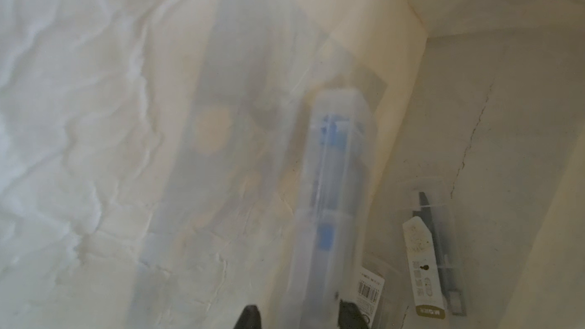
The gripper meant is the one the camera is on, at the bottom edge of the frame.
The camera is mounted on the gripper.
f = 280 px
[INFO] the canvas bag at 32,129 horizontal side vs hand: left
